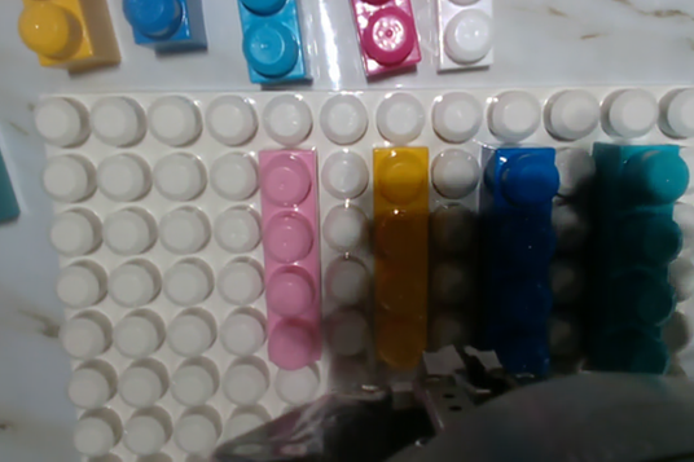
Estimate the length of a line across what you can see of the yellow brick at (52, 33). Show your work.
Real size ~ 5.4 cm
Opposite edges: (20, 33), (113, 33)
Apparent size = 113 - 20 = 93 px
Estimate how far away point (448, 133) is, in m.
0.327
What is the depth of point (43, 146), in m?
0.368
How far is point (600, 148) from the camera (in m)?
0.332
